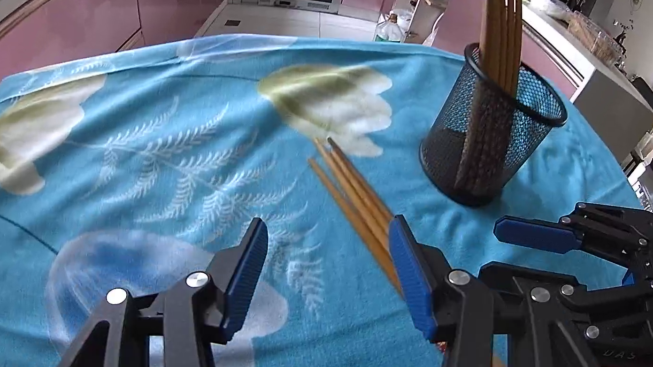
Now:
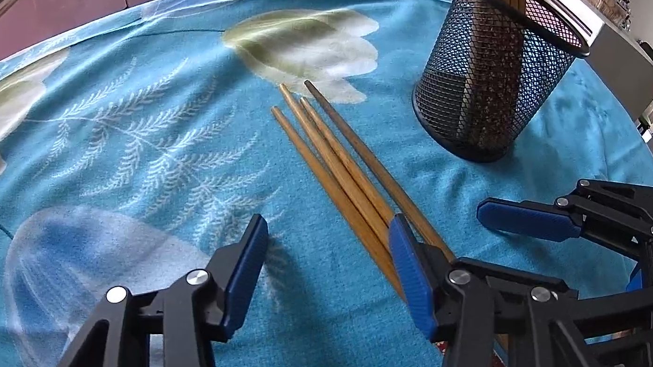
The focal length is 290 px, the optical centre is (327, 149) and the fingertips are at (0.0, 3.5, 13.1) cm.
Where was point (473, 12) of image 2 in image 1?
[474, 87]
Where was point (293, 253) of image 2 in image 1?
[328, 276]
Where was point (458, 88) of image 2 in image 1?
[458, 145]
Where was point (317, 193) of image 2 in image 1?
[346, 228]
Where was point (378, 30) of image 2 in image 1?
[391, 87]
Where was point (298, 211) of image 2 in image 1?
[332, 243]
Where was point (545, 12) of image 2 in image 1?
[535, 81]
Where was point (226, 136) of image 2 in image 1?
[270, 180]
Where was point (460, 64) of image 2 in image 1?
[460, 125]
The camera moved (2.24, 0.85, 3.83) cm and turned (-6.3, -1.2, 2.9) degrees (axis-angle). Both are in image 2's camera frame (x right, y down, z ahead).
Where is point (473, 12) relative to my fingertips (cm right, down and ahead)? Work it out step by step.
Same point in image 1: (474, 87)
Lens distortion: too large to triangulate
Depth by eye ≈ 11.8 cm
Right of the camera ≈ 7.2 cm
Down from the camera ≈ -6.8 cm
Offset = (right, down, depth) - fingertips = (7.2, -6.8, 11.8) - (0.0, 3.5, 13.1) = (7.2, -10.3, -1.3) cm
Between the fingers? no
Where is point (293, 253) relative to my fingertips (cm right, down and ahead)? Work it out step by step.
Same point in image 1: (328, 276)
Lens distortion: small
Without the rotation = (328, 276) rotated by (6.3, 1.2, -2.9) degrees = (339, 239)
Disparity in x = 339 - 293 = 46 px
Pixels from centre = 339 - 327 = 12 px
Depth = (focal length · move right - pixels from centre · move ahead) / disparity = (290 · 2.24 - 12 · 3.83) / 46 = (649.6 - 45.96) / 46 = 603.64 / 46 = 13.1 cm
Right of the camera ≈ -1.6 cm
Down from the camera ≈ 5.0 cm
Offset = (right, down, depth) - fingertips = (-1.6, 5.0, 13.1) - (0.0, 3.5, 13.1) = (-1.6, 1.5, 0.0) cm
Between the fingers? maybe
